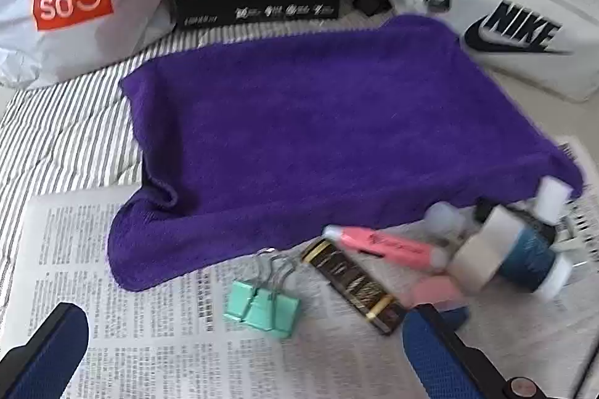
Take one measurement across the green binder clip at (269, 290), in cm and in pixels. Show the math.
Physical size ≈ 3.7 cm
Endpoints: (243, 281), (299, 301)
Apparent size = √((299 - 243)² + (301 - 281)²) = 59 px
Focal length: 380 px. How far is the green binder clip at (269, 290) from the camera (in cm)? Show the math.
Depth = focal length × physical size / apparent size = 380 × 3.7 / 59 = 23.8 cm
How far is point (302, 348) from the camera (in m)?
0.212
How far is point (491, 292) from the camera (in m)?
0.218
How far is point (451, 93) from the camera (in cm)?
34.0
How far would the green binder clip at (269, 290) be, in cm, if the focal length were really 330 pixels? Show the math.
Depth = focal length × physical size / apparent size = 330 × 3.7 / 59 = 20.7 cm
